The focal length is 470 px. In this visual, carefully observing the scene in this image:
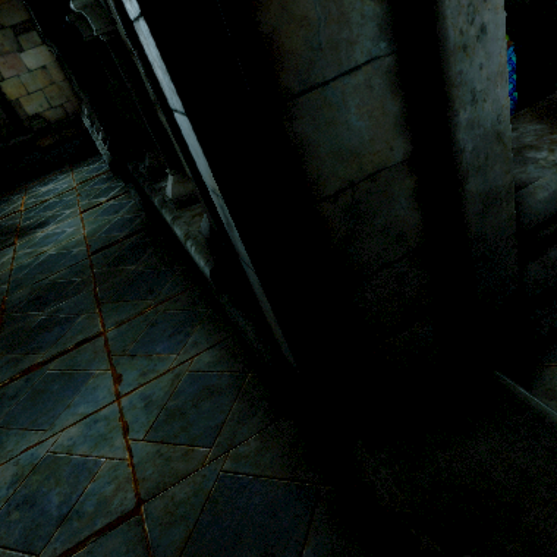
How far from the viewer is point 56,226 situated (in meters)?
7.18

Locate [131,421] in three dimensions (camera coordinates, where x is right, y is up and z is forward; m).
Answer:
(-0.92, -0.91, 2.97)

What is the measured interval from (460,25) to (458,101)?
0.71 feet

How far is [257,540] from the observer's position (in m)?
1.99

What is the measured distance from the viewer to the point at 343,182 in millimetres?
1579

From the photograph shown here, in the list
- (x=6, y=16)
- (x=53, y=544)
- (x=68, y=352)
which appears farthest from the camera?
(x=6, y=16)

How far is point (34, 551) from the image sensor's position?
2393mm

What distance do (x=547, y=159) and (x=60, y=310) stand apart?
4.24 m

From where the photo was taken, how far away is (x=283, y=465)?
7.43 feet

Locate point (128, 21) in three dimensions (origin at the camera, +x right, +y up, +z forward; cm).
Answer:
(-53, 92, 179)

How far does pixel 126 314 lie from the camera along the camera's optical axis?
4.12 meters

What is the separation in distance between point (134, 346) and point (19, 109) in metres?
8.75

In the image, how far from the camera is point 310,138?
4.84 feet

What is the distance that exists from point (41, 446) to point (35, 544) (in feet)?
2.48

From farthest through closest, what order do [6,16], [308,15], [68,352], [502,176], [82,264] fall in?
[6,16] > [82,264] > [68,352] > [502,176] > [308,15]

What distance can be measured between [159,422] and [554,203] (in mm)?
2441

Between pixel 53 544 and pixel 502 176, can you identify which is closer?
pixel 502 176

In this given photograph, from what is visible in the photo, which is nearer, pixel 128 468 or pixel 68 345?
pixel 128 468

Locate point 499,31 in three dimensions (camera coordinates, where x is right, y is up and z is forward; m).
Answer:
(0.71, 0.79, 1.50)

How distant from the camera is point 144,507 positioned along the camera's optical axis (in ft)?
7.72

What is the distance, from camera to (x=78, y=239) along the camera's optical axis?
6.33 metres

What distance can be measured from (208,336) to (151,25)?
2.38m

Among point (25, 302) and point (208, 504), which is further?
point (25, 302)
